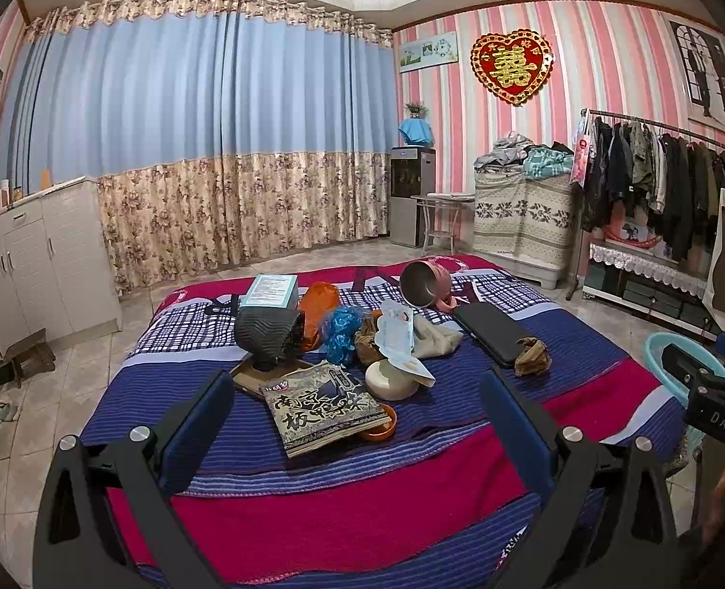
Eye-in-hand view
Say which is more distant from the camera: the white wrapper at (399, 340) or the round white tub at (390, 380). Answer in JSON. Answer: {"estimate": "white wrapper"}
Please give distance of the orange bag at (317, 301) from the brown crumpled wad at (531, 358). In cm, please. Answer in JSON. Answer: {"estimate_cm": 31.5}
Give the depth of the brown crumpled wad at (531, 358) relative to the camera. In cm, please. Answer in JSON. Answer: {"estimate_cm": 29.6}
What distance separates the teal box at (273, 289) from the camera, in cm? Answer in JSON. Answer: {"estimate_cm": 44.7}
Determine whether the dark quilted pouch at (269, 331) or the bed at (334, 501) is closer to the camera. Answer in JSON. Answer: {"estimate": "bed"}
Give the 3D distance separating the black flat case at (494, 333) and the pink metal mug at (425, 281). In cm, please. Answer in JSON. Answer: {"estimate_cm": 14.9}
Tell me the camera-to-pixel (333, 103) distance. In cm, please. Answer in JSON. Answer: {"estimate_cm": 244.9}
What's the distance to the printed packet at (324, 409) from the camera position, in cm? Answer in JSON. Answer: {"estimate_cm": 26.4}
